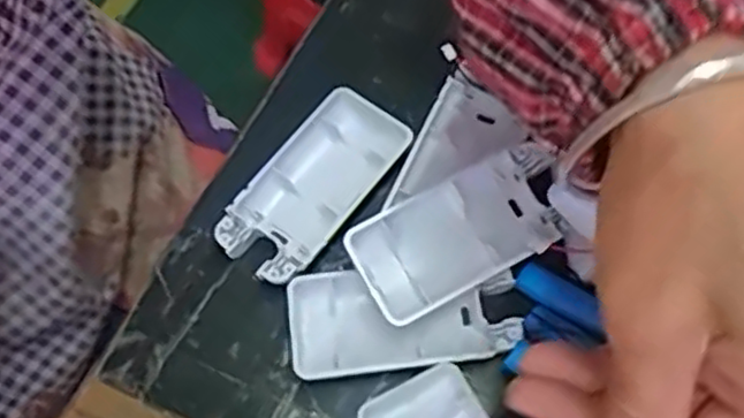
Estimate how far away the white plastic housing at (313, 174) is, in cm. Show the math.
Edges: (367, 100), (231, 259)
True size ~ 9.5 cm
Size in the image = sqrt((367 - 231)**2 + (259 - 100)**2) = 209 px
Focal length ~ 740 px
Depth = focal length * true size / size in the image = 740 * 9.5 / 209 = 33.6 cm
